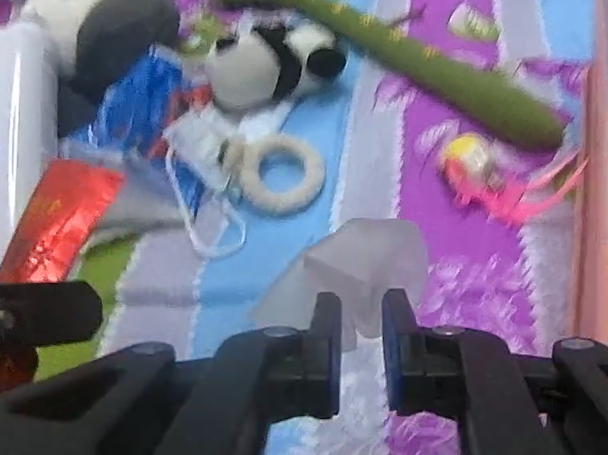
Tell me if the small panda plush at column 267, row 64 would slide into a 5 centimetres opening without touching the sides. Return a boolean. False
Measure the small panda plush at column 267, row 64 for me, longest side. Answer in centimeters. 10.3
